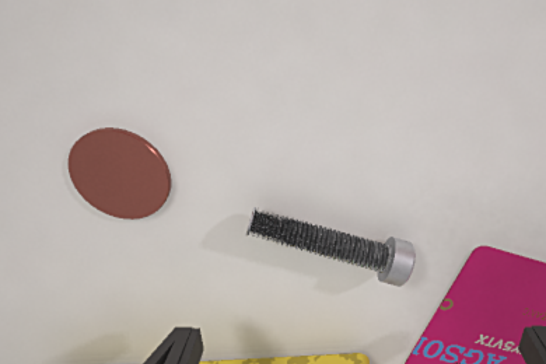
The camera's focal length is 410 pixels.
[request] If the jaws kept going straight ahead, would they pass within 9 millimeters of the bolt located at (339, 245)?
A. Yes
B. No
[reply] B
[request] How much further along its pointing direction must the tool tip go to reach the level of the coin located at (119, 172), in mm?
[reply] 18 millimeters
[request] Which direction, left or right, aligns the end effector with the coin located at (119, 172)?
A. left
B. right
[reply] A
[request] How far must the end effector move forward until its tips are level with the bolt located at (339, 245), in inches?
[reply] 0.4 inches
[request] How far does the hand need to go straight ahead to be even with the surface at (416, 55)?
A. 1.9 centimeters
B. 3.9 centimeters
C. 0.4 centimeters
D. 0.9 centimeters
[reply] A
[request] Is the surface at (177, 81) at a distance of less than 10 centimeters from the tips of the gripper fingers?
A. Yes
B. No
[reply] A
